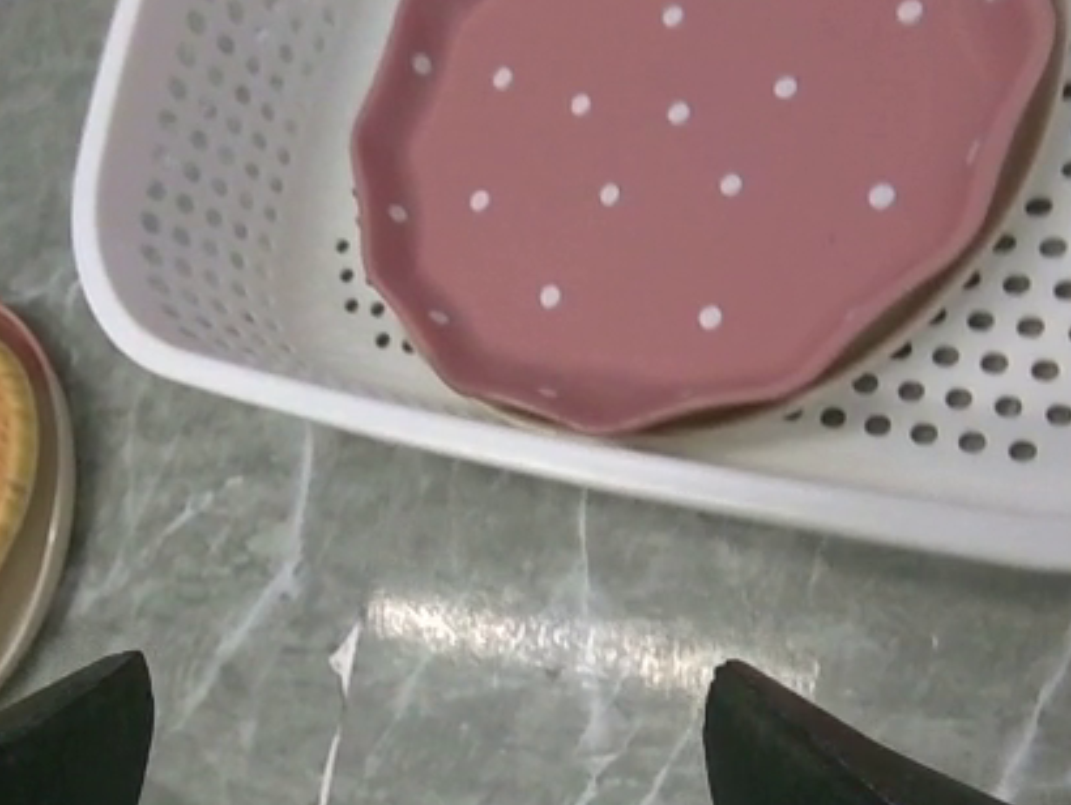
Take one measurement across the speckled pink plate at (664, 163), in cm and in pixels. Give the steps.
Actual size ≈ 18.6 cm
Opposite edges: (356, 184), (999, 184)
Size in the image = 999 - 356 = 643 px
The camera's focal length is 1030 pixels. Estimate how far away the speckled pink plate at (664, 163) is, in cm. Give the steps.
Depth = focal length · actual size / size in the image = 1030 · 18.6 / 643 = 29.8 cm
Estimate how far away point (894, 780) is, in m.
0.096
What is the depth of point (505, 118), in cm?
32.2
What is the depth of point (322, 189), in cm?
37.8
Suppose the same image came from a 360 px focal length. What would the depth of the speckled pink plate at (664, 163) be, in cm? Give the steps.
Depth = focal length · actual size / size in the image = 360 · 18.6 / 643 = 10.4 cm
